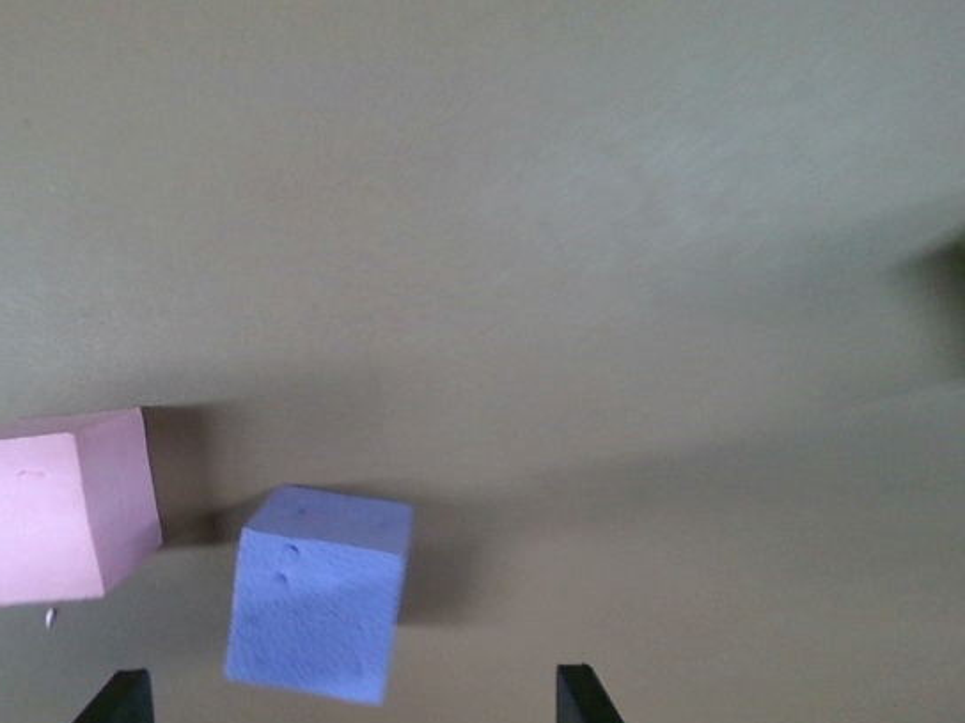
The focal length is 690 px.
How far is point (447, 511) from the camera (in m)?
0.30
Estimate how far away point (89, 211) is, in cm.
27.9
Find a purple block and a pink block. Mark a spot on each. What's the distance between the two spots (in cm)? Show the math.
Purple block: at (318, 596), depth ≈ 23.3 cm
Pink block: at (39, 505), depth ≈ 24.3 cm
Difference across the image ≈ 10.5 cm
Depth difference = 24.3 - 23.3 = 1.0 cm
Total distance = √(difference across the image² + depth difference²) = √(10.5² + 1.0²) = 10.5 cm
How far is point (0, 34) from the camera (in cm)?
26.6
